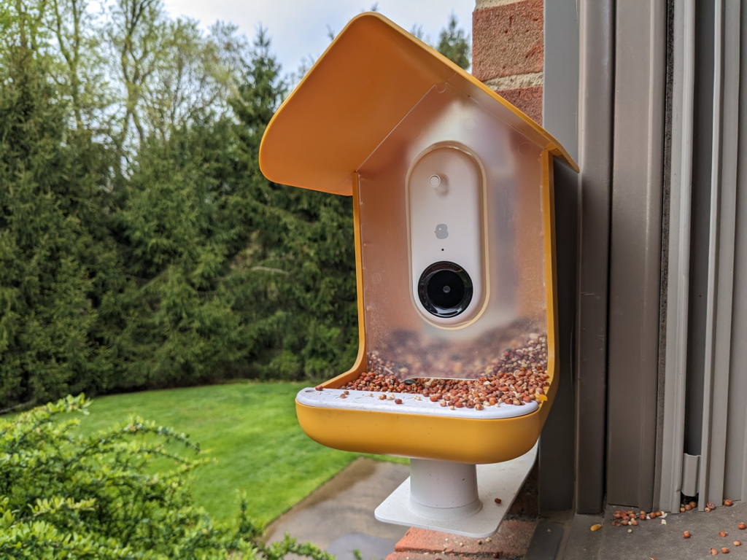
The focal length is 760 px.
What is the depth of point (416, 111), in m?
0.451
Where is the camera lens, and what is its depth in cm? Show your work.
Location: (444, 289)
Edges: (433, 263), (457, 314)
Size in pixels = sqrt((457 - 433)**2 + (314 - 263)**2) = 56 px
Physical size ~ 3.3 cm
Distance = focal length * physical size / size in pixels = 760 * 3.3 / 56 = 44.8 cm
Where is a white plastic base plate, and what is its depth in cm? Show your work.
Location: (486, 491)
Edges: (378, 520), (531, 469)
Size in pixels = sqrt((531 - 378)**2 + (520 - 469)**2) = 161 px
Physical size ~ 9.4 cm
Distance = focal length * physical size / size in pixels = 760 * 9.4 / 161 = 44.4 cm
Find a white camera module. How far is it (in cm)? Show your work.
Location: (446, 235)
Edges: (443, 145), (449, 325)
Size in pixels = sqrt((449 - 443)**2 + (325 - 145)**2) = 180 px
Physical size ~ 10.7 cm
Distance = focal length * physical size / size in pixels = 760 * 10.7 / 180 = 45.2 cm
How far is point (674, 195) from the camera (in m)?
0.434
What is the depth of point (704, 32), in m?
0.435
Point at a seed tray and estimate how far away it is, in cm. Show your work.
Location: (405, 405)
Edges: (298, 397), (531, 412)
Size in pixels = sqrt((531 - 298)**2 + (412 - 397)**2) = 233 px
Physical size ~ 11.8 cm
Distance = focal length * physical size / size in pixels = 760 * 11.8 / 233 = 38.5 cm
